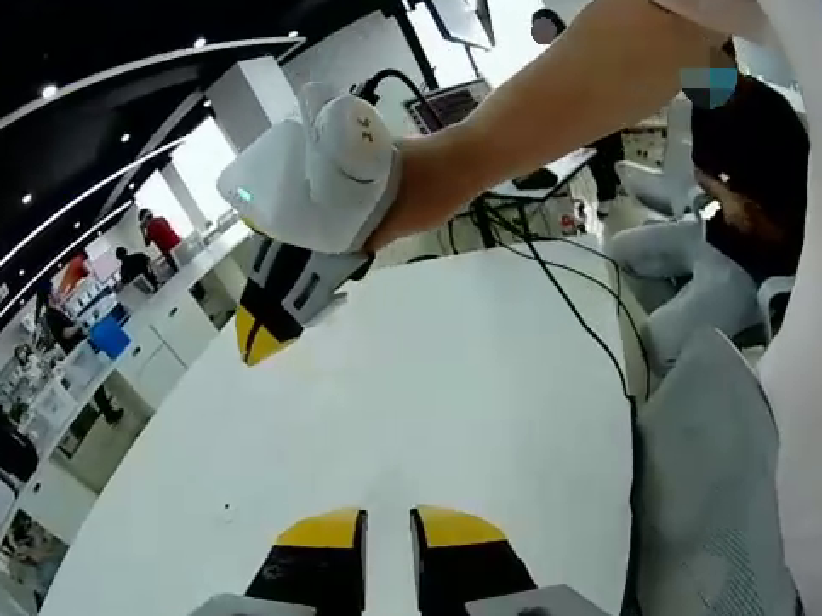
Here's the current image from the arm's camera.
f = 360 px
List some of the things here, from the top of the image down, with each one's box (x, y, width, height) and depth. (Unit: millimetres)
white desk: [488, 148, 109, 54], 677 mm
blue box: [88, 315, 43, 46], 1872 mm

